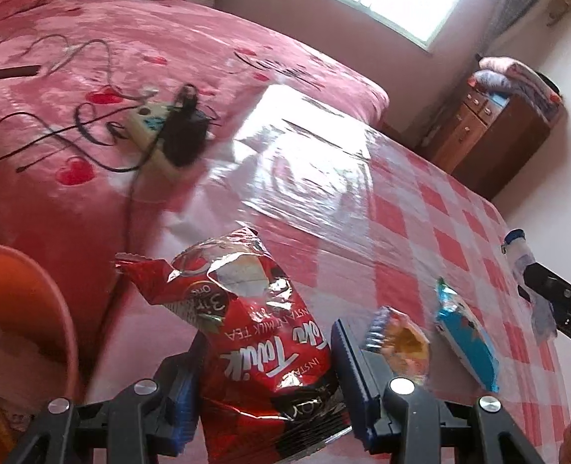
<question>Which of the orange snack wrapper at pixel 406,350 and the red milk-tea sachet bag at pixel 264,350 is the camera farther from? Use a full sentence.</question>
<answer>Comparing the orange snack wrapper at pixel 406,350 with the red milk-tea sachet bag at pixel 264,350, the object at greater depth is the orange snack wrapper.</answer>
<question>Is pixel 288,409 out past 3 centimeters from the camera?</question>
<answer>Yes</answer>
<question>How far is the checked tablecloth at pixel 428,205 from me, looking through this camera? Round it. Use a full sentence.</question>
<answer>Measured from the camera, the checked tablecloth at pixel 428,205 is 41 centimeters away.</answer>
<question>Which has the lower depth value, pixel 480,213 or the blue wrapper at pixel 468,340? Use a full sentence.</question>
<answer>Looking at pixel 480,213 and the blue wrapper at pixel 468,340, the camera sits closer to the blue wrapper at pixel 468,340.</answer>
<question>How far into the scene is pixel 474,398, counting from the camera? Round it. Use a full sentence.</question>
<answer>Along the camera's viewing axis, pixel 474,398 is 20 centimeters out.</answer>
